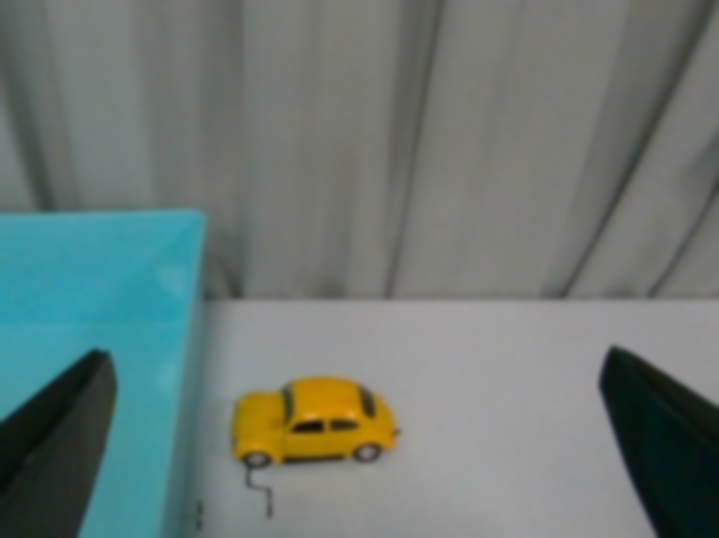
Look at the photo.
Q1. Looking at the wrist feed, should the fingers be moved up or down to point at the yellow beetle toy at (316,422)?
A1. down

